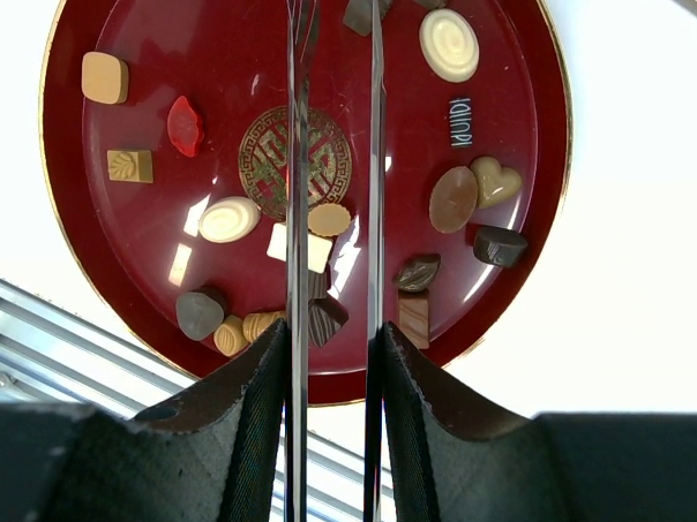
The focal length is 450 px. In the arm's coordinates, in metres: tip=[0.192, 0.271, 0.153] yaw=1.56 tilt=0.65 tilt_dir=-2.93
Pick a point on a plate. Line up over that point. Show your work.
Plate: at (214, 52)
Going straight down, the gripper lands at: (372, 255)
Gap right in the image ≈ -0.095 m
Gap up in the image ≈ 0.117 m
Image right, in the arm's axes = (cos(yaw), sin(yaw)) = (cos(1.56), sin(1.56)) = (0.011, 1.000)
Image up, in the arm's axes = (-sin(yaw), cos(yaw)) = (-1.000, 0.011)
Move = gap right · image right + gap up · image up = -0.095 · (0.011, 1.000) + 0.117 · (-1.000, 0.011) = (-0.118, -0.094) m
Target = tip + move = (0.192, 0.271) + (-0.118, -0.094) = (0.074, 0.177) m
Distance to move = √((-0.118)² + (-0.094)²) = 0.151 m
Lined up to begin with (within 0.02 m)? 0.151 ≥ 0.02, so no
